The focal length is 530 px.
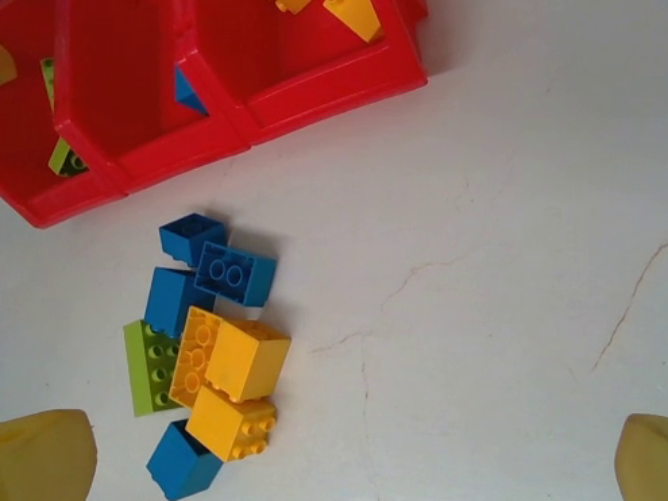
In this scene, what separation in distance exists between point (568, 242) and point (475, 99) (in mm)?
94

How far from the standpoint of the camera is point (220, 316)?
334 mm

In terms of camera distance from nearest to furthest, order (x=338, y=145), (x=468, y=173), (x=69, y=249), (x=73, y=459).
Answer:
(x=73, y=459) → (x=468, y=173) → (x=338, y=145) → (x=69, y=249)

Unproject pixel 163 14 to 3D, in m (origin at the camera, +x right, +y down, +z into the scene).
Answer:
(-0.141, -0.196, 0.441)

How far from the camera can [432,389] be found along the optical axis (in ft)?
0.924

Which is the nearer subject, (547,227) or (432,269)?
(547,227)

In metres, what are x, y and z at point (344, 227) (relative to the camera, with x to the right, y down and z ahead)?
(0.007, -0.014, 0.324)

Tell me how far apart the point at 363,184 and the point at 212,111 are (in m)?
0.101

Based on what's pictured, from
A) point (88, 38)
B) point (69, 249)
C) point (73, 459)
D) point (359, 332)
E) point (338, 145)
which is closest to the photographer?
point (73, 459)

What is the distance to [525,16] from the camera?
279 millimetres

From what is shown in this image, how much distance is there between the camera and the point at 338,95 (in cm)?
29.6

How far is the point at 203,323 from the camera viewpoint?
13.87 inches

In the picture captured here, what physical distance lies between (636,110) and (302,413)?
245 millimetres

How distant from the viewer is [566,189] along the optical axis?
0.257m

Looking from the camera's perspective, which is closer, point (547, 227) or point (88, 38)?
point (547, 227)

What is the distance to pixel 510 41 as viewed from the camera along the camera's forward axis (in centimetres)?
28.2

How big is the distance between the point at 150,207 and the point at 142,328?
0.107 meters

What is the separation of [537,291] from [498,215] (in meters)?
0.044

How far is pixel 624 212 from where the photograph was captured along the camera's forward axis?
0.793ft

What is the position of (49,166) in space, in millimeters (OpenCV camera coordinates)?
(-246, -73, 463)

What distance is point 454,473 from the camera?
270 mm

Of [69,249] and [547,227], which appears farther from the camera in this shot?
[69,249]

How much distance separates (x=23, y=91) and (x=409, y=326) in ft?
1.294
